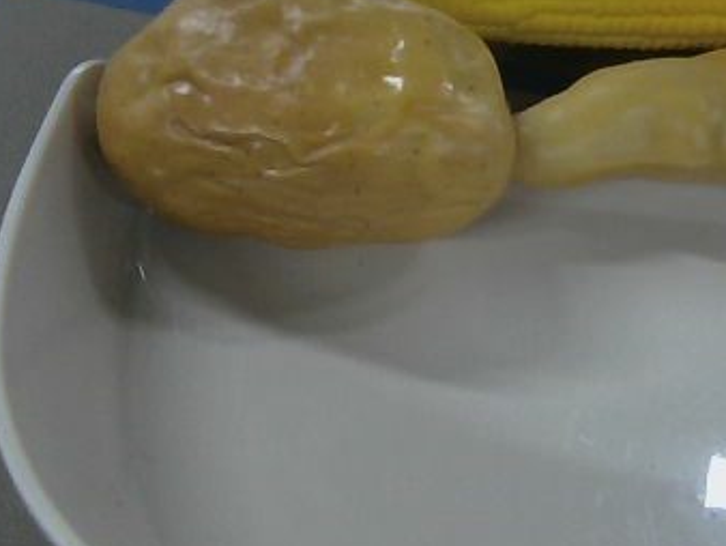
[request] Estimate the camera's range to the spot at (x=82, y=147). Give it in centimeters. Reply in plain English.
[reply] The range from the camera to the spot at (x=82, y=147) is 24.9 centimeters.
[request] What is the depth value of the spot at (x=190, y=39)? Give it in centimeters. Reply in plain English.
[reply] Relative to the camera, the spot at (x=190, y=39) sits at a depth of 21.5 centimeters.
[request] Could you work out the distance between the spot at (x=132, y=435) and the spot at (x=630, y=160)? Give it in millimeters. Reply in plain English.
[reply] Taking depth into account, the spot at (x=132, y=435) and the spot at (x=630, y=160) are 133 millimeters apart.
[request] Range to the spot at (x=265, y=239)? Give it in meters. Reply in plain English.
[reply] The distance from the camera to the spot at (x=265, y=239) is 0.233 meters.
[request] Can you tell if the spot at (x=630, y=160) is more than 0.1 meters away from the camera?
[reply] yes
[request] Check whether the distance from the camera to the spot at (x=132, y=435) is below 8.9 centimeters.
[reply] no
